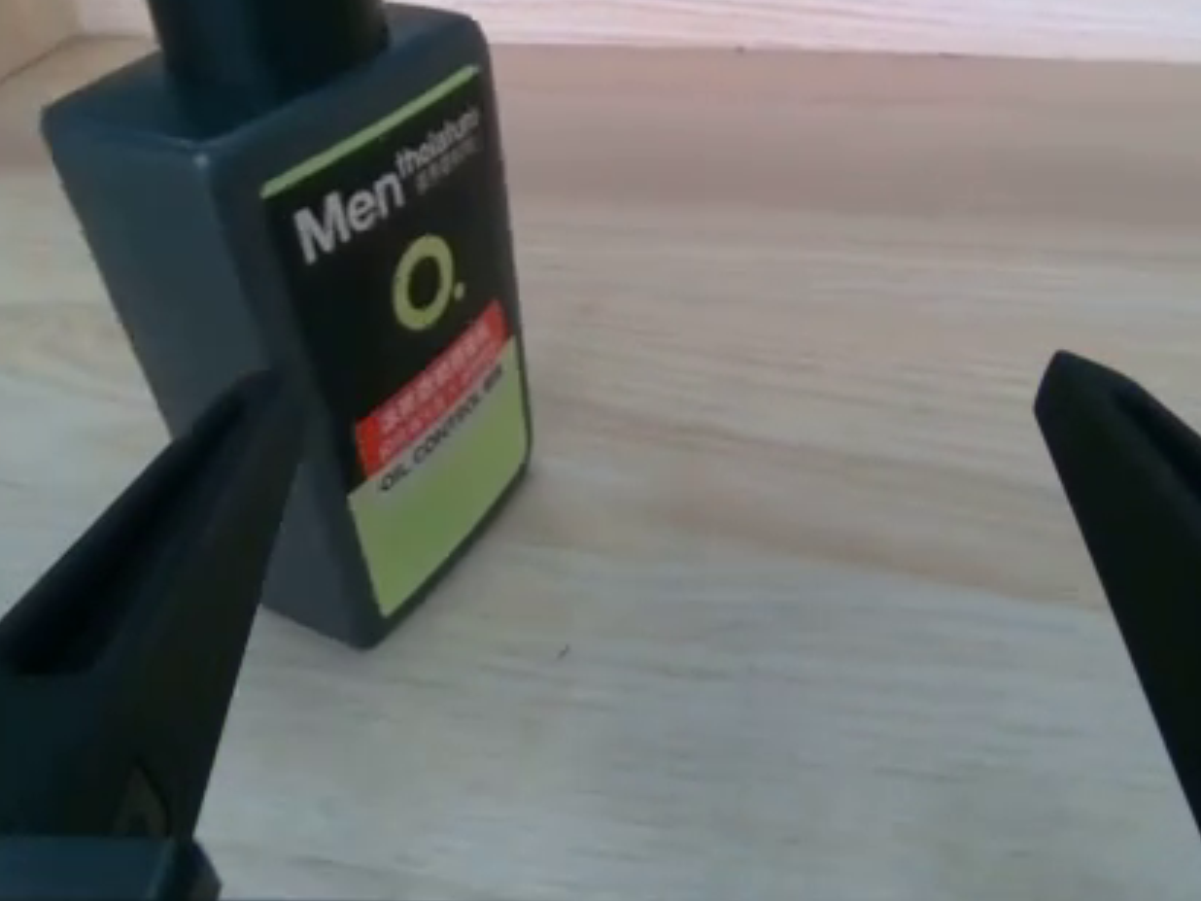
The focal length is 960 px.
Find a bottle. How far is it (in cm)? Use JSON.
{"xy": [278, 155], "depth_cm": 13.2}
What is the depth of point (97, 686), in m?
0.077
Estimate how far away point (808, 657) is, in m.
0.189
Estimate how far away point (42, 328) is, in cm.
27.9
